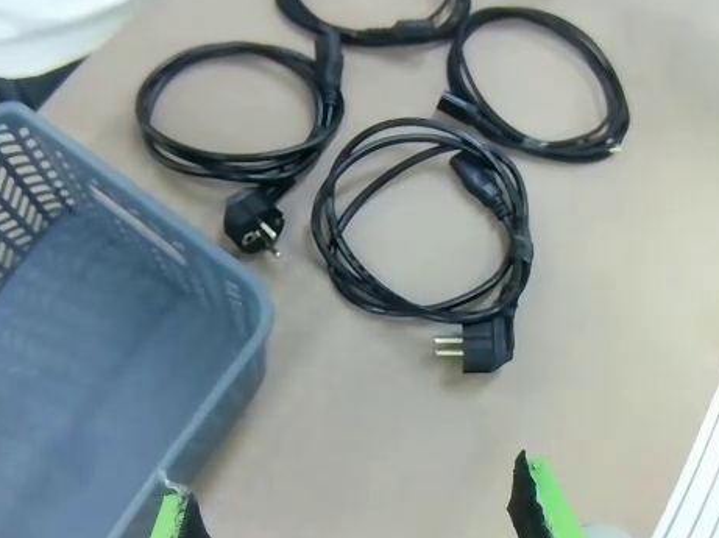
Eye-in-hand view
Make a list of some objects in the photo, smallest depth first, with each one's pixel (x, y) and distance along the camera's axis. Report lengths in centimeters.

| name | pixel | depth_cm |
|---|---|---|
| black power cable | [485, 343] | 35.5 |
| black power cable | [253, 220] | 36.0 |
| black power cable | [462, 102] | 41.3 |

